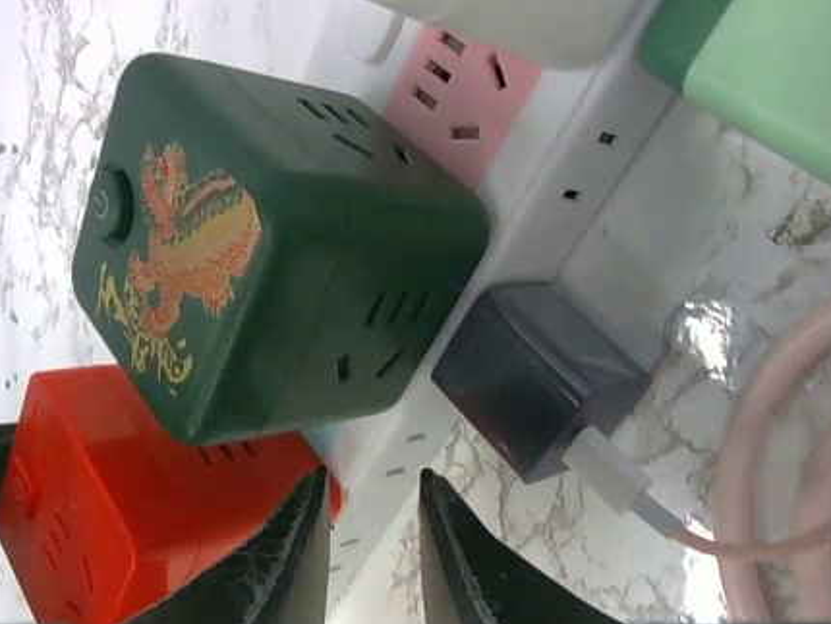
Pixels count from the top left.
Horizontally, does moving the gripper right lead away from the white socket near (600, 145)?
=> No.
Can you confirm whether the gripper is to the right of the dark grey charger near (532, 375)?
=> No.
which way does the white socket near (600, 145) move in the image to get to the dark grey charger near (532, 375), up or down?
=> Down.
